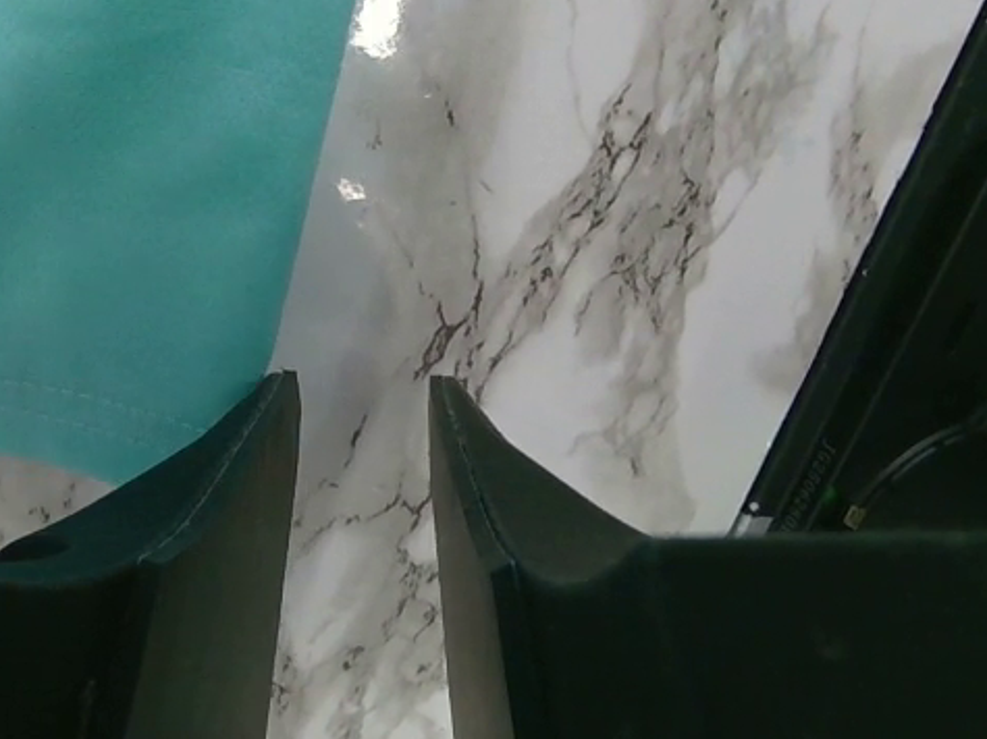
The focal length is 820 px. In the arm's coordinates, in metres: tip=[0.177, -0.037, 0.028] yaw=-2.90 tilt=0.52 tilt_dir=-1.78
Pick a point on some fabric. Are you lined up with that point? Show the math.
Fabric: pixel (36, 21)
Where the gripper would land: (341, 350)
Gap right in the image ≈ -0.047 m
Gap up in the image ≈ 0.066 m
Image right, in the arm's axes = (cos(yaw), sin(yaw)) = (cos(-2.90), sin(-2.90)) = (-0.971, -0.239)
Image up, in the arm's axes = (-sin(yaw), cos(yaw)) = (0.239, -0.971)
Move = gap right × image right + gap up × image up = -0.047 × (-0.971, -0.239) + 0.066 × (0.239, -0.971) = (0.061, -0.053) m
Goal = tip + move = (0.177, -0.037) + (0.061, -0.053) = (0.238, -0.090) m
Distance to move = √(0.061² + (-0.053)²) = 0.081 m
Lined up (within 0.02 m)? 0.081 ≥ 0.02, so no
